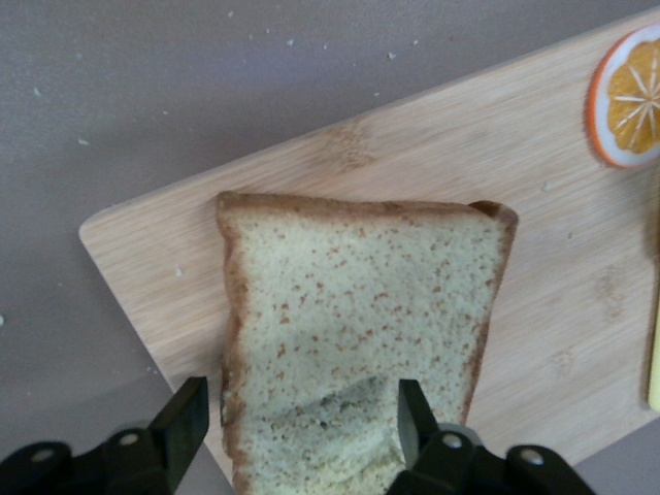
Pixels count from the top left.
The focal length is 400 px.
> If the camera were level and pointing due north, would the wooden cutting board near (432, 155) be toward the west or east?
east
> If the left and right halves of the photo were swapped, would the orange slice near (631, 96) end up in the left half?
yes
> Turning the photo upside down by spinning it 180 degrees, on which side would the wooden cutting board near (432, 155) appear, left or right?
left
